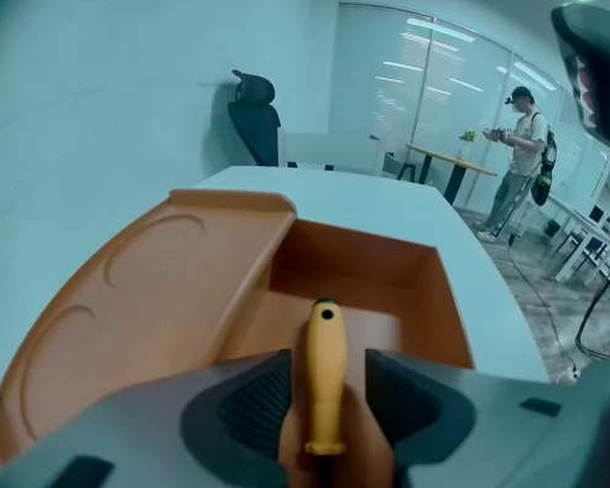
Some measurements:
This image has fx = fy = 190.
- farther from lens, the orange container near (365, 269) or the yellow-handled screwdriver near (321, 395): The orange container
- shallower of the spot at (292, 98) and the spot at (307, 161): The spot at (307, 161)
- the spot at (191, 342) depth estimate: 2.9 in
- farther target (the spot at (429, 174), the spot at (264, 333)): The spot at (429, 174)
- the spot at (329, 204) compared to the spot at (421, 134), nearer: The spot at (329, 204)
